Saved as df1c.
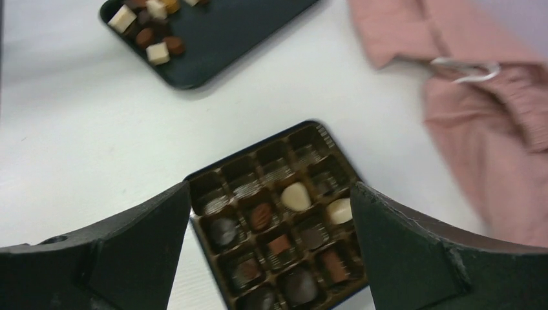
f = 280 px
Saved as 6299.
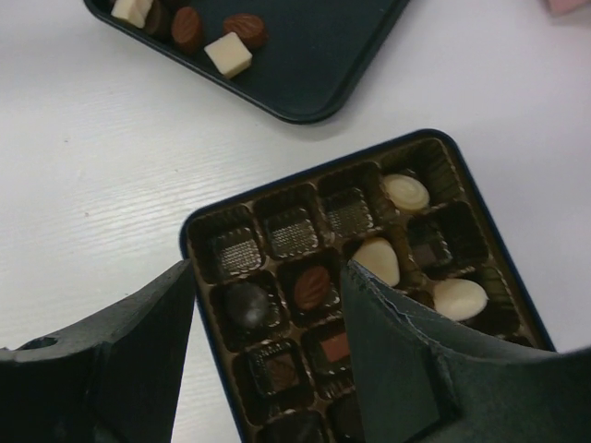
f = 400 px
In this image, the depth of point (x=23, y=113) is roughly 31.0 cm.
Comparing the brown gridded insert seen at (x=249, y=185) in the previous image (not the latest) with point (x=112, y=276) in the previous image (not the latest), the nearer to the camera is point (x=112, y=276) in the previous image (not the latest).
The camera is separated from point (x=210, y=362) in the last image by 27.9 cm.
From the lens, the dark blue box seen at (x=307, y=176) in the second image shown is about 24.8 cm away.
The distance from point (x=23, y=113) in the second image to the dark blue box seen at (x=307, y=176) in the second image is 24.5 cm.
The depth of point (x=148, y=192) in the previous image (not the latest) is 35.0 cm.
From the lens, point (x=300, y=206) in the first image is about 31.8 cm away.
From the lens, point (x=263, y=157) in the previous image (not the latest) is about 34.0 cm away.
